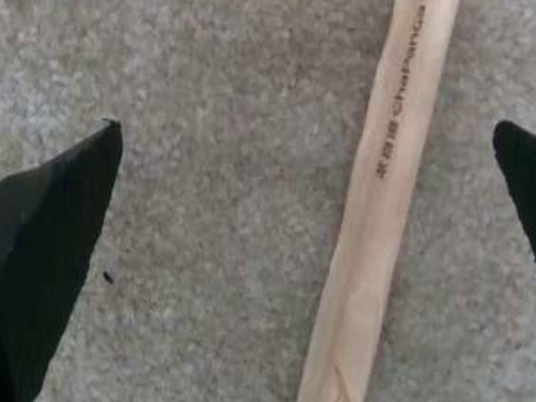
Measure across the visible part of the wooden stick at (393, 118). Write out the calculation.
True size ≈ 1.8 cm
Endpoints: (367, 112), (429, 127)
Size in the image = sqrt((429 - 367)^2 + (127 - 112)^2) = 64 px
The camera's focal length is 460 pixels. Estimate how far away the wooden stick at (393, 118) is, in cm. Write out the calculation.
Distance from the camera = focal length * true size / size in the image = 460 * 1.8 / 64 = 12.9 cm
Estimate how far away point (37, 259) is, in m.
0.08
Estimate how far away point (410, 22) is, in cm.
12.8
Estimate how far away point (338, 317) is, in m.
0.13
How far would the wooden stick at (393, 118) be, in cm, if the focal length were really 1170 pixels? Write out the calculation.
Distance from the camera = focal length * true size / size in the image = 1170 * 1.8 / 64 = 32.9 cm
